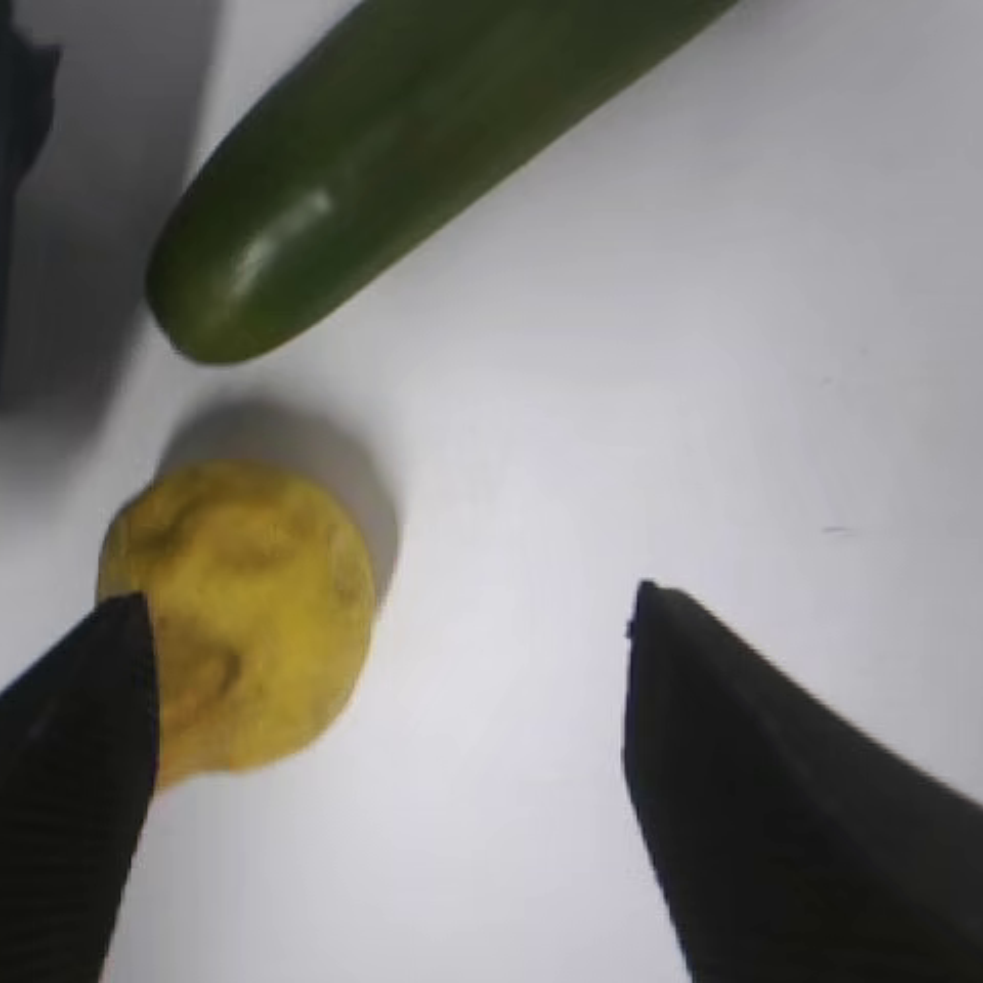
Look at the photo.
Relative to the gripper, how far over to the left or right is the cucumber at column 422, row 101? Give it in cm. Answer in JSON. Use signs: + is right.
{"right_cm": 1.0}
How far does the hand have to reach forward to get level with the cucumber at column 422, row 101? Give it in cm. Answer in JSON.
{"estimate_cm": 13.2}
